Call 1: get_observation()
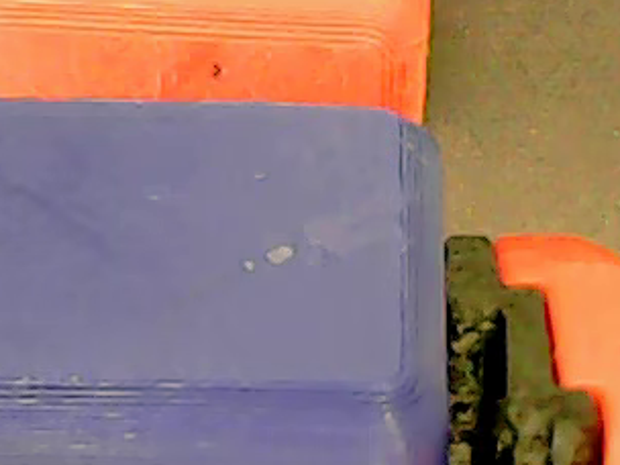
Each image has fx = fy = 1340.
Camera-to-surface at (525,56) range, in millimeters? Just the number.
190

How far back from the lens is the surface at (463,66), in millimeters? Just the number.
192

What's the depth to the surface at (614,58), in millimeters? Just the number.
189

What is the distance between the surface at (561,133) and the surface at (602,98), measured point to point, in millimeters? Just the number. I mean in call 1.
8

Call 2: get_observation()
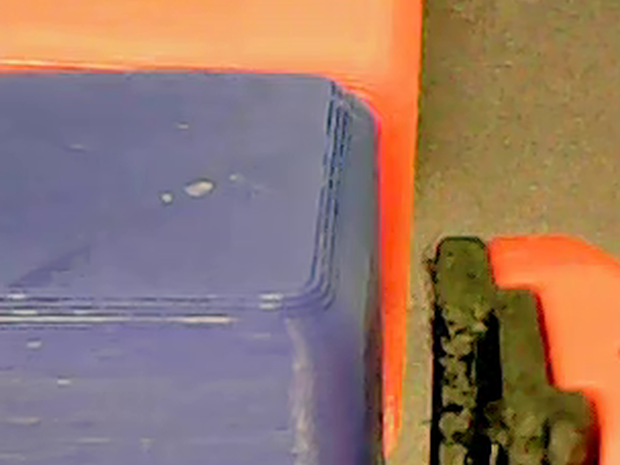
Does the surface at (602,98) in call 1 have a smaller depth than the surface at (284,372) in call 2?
No

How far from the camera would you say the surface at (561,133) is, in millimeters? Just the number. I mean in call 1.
194

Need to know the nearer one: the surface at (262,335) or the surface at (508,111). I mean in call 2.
surface at (262,335)

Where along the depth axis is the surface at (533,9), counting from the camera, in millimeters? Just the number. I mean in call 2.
172

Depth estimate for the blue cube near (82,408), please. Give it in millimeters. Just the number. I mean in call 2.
105

